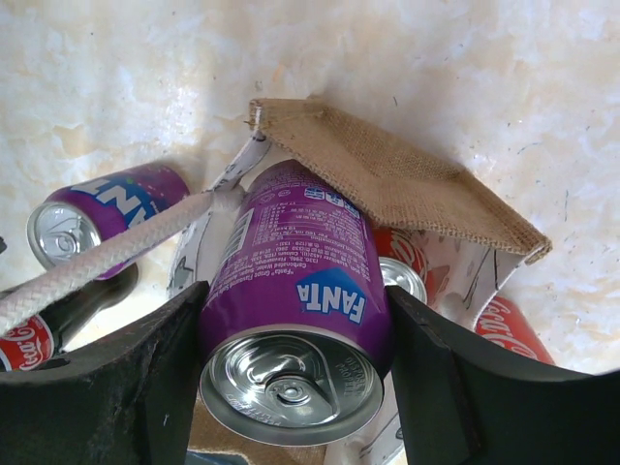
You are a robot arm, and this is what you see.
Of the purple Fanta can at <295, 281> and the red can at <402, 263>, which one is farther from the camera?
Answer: The red can
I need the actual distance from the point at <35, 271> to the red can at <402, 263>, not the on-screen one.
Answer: 38.7 centimeters
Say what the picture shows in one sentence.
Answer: A black gripper holds a purple Fanta can over an open bag with a rope handle, with other drinks in and around the bag.
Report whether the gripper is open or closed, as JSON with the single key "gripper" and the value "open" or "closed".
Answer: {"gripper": "closed"}
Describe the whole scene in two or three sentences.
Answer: Seen from above, a dark gripper has a purple Fanta can between its fingers, over an open bag with a brown woven side and a pale rope handle. A red can sits inside the bag and another lies to its right. On the left, a second purple Fanta can and a dark bottle with a red Coca-Cola label lie on a cream, marbled surface.
